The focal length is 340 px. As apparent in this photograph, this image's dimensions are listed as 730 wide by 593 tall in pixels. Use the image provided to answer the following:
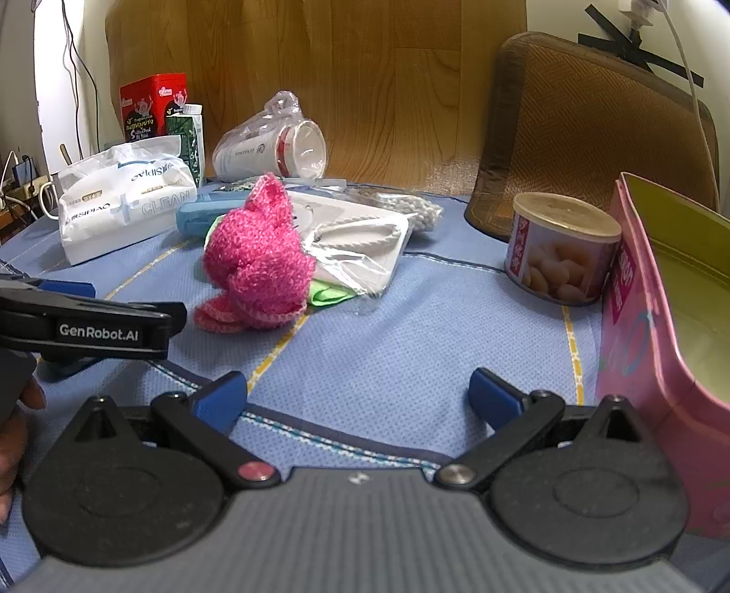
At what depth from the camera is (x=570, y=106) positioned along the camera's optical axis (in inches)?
12.16

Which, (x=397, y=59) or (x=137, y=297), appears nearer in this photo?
(x=137, y=297)

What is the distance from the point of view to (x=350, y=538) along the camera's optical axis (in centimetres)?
4.1

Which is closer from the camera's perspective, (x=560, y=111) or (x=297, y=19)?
(x=560, y=111)

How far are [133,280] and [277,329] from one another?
0.142 metres

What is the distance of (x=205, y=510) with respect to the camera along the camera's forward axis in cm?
4.3

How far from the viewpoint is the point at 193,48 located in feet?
1.385

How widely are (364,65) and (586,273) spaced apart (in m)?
0.392

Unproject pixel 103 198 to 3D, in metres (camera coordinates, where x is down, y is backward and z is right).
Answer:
(-0.098, -0.266, -0.258)

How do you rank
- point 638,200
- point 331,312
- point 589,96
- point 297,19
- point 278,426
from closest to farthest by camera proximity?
point 278,426 < point 331,312 < point 638,200 < point 589,96 < point 297,19

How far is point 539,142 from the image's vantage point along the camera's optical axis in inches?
13.68

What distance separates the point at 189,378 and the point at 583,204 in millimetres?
292

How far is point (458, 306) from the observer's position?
20.2 cm

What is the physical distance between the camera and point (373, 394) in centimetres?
14.8

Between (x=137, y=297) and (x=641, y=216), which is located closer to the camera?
(x=137, y=297)

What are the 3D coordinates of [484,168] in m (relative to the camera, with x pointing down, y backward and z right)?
(-0.163, -0.400, 0.166)

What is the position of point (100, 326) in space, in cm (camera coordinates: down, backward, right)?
(1.3, -10.5, -10.0)

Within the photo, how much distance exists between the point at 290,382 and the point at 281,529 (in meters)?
0.114

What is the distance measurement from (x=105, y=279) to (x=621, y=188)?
0.450 meters

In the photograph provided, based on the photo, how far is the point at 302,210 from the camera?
23.0 centimetres

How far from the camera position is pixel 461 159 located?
0.422 metres

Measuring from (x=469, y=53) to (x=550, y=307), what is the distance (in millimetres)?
355

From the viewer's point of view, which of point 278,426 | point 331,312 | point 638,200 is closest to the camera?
point 278,426
